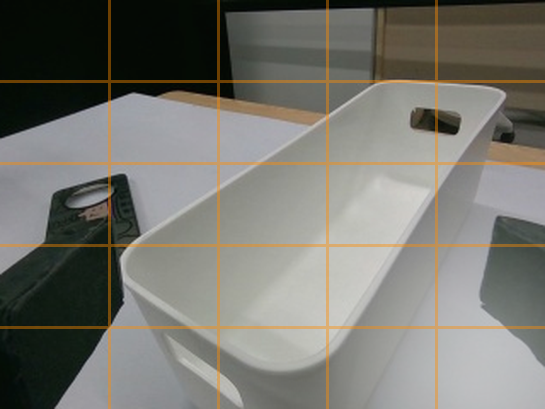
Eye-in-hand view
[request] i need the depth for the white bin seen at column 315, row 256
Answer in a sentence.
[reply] The depth is 27.9cm.
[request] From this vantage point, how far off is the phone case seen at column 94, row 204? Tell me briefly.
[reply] About 35.5cm from the camera.
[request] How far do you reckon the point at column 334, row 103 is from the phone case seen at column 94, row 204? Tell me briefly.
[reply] Close to 145.8cm.
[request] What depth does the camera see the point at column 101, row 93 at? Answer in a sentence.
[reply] It's roughly 129.6cm from the lens.
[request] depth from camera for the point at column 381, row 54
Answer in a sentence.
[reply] It's roughly 145.7cm from the lens.
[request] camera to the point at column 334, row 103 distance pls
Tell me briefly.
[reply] Maybe 166.4cm.
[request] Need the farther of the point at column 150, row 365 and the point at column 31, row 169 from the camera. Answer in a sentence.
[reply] My answer is the point at column 31, row 169.
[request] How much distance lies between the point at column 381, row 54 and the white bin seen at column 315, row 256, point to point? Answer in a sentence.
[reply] It comes to 139.5cm.
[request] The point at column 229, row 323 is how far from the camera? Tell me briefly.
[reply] 22.6cm, roughly.
